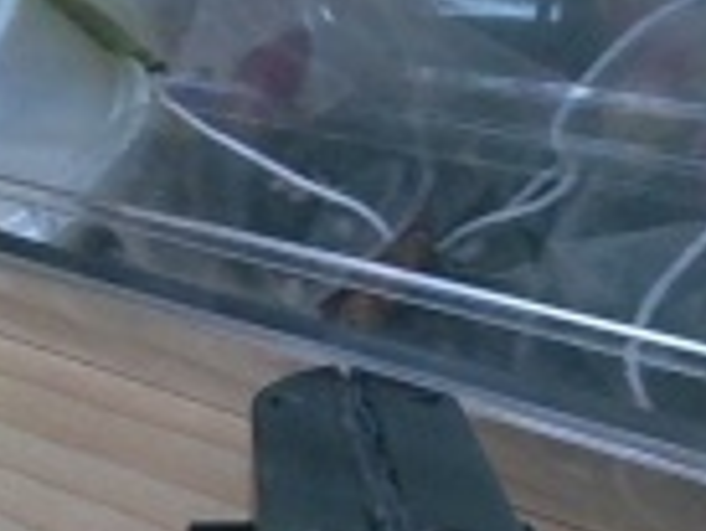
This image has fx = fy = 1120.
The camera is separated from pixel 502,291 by 5.2 in.
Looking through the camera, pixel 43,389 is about 8.6 in away.
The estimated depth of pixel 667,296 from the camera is 5.0 in.
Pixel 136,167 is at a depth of 5.6 in.
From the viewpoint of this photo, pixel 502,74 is 6.0 in away.
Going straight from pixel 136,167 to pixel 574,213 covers 2.1 in.
